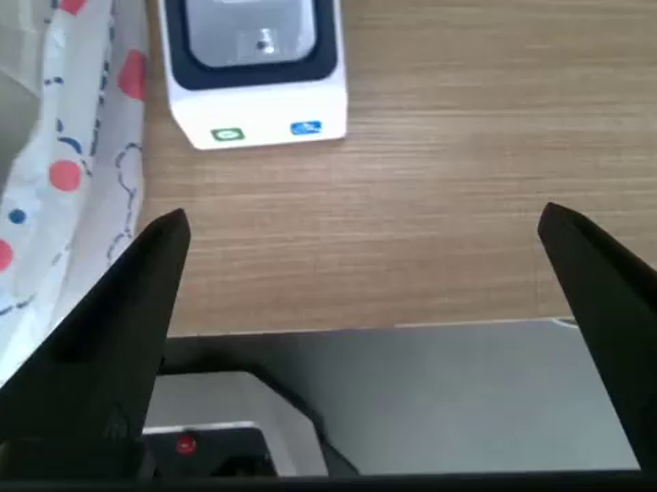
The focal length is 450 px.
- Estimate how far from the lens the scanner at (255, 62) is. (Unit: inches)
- about 9.0 inches
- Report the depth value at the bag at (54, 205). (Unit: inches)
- about 7.5 inches
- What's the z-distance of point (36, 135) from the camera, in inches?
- about 7.4 inches
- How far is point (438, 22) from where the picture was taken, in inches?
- about 11.5 inches
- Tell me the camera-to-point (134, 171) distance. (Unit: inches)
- about 10.0 inches
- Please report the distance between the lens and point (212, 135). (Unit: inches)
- about 10.3 inches
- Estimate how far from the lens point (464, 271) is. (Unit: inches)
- about 11.1 inches
